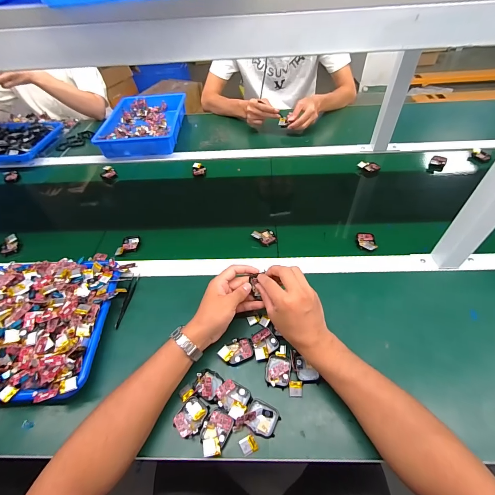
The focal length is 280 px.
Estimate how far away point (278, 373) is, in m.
0.427
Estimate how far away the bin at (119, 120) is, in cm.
98.3
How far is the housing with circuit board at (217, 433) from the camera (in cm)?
38.2
